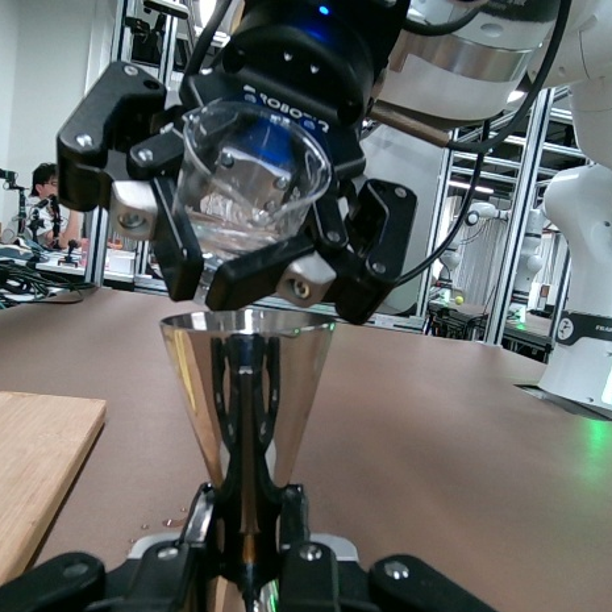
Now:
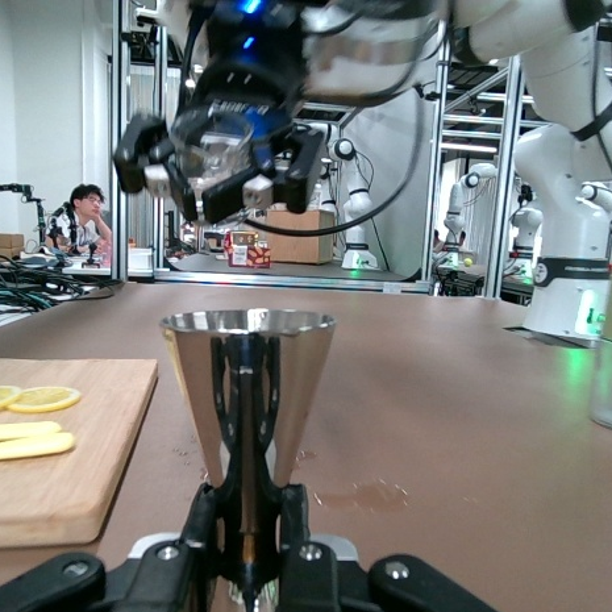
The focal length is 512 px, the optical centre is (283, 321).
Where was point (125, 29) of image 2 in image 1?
[130, 14]
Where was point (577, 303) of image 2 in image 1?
[606, 368]
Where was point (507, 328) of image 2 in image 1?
[517, 385]
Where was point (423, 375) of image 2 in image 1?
[438, 448]
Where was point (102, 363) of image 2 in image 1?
[29, 402]
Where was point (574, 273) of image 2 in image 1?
[605, 333]
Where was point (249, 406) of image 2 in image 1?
moved
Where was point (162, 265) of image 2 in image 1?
[144, 271]
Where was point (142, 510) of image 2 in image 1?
out of view
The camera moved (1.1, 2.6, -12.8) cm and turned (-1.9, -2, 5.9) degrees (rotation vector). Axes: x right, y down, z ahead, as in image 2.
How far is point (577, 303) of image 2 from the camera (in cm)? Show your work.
Same point in image 1: (606, 368)
Lens distortion: small
Without the rotation = (606, 368) rotated by (1.9, 2, -5.9) degrees = (633, 317)
Shift in x = 633 - 577 = 56 px
Pixels from centre = 633 - 283 = 350 px
Depth = (focal length * move right - pixels from centre * move ahead) / shift = (512 * 1.1 - 350 * (-12.8)) / 56 = (563.2 - (-4480)) / 56 = 5043.2 / 56 = 90.1 cm
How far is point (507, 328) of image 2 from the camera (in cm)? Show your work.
Same point in image 1: (517, 385)
Lens distortion: small
Without the rotation = (517, 385) rotated by (1.9, 2, -5.9) degrees = (543, 343)
Shift in x = 543 - 507 = 36 px
Pixels from centre = 543 - 283 = 260 px
Depth = (focal length * move right - pixels from centre * move ahead) / shift = (512 * 1.1 - 260 * (-12.8)) / 36 = (563.2 - (-3328)) / 36 = 3891.2 / 36 = 108.1 cm
